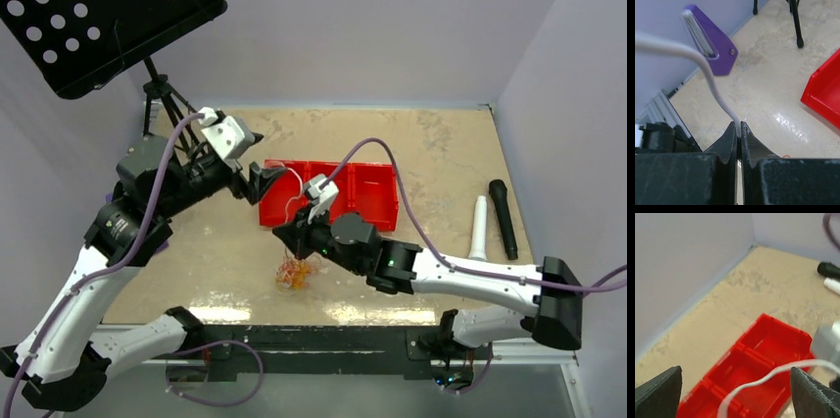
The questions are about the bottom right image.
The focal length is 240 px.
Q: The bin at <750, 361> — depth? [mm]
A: Judging by eye, the bin at <750, 361> is 574 mm from the camera.
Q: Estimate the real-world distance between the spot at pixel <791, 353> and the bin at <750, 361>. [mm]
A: Between the spot at pixel <791, 353> and the bin at <750, 361>, the distance is 126 mm.
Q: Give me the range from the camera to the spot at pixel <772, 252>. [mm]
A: Judging by eye, the spot at pixel <772, 252> is 958 mm from the camera.
